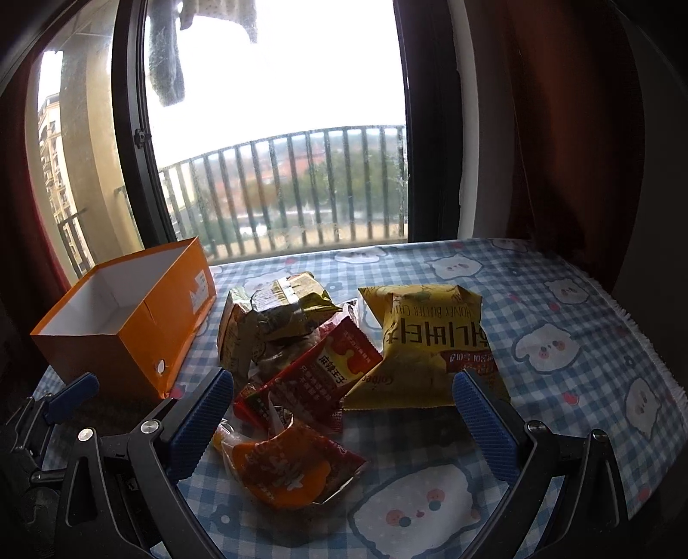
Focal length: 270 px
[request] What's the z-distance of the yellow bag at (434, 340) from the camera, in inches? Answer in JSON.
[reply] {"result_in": 8.7}
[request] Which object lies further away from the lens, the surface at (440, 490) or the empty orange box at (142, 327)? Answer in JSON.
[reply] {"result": "empty orange box at (142, 327)"}
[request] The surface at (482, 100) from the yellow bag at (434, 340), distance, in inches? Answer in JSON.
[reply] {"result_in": 20.3}
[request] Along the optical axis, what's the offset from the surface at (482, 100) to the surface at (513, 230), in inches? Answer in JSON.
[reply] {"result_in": 6.4}
